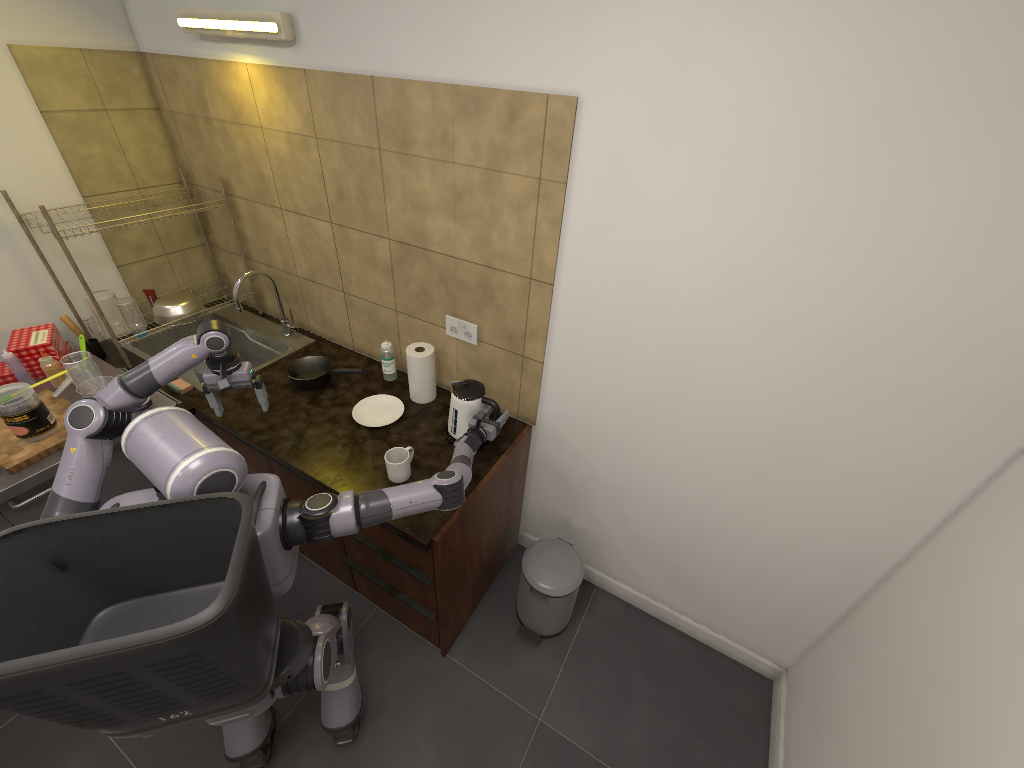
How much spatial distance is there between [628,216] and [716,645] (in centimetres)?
178.5

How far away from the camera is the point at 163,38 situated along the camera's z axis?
1696 mm

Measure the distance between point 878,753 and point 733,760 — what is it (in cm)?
65.6

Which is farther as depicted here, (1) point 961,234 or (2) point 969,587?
(2) point 969,587

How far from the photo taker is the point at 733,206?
1.04m

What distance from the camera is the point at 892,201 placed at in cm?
89.4

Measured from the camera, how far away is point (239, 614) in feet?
2.23

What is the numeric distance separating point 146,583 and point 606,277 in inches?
50.77

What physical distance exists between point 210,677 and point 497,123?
4.557 feet

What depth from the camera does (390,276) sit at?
1.72 m

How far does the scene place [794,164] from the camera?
0.94m

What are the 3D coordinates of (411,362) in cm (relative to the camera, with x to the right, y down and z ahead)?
(-39.1, -8.4, 168.1)

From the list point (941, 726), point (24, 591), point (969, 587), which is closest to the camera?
point (24, 591)

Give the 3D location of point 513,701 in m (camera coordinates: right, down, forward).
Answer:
(0.006, 1.214, 1.653)

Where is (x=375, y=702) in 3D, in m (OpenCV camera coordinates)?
(-0.512, 1.194, 1.620)

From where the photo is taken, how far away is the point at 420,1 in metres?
1.16

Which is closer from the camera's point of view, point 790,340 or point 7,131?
point 790,340

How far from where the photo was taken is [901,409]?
1.07 metres

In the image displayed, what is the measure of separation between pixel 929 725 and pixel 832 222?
1133 mm

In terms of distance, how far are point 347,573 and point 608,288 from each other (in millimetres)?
1571

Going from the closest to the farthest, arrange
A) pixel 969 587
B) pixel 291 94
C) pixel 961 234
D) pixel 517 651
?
pixel 961 234 < pixel 969 587 < pixel 291 94 < pixel 517 651

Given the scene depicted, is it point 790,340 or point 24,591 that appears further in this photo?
point 790,340

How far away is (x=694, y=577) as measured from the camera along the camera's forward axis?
1.72 meters
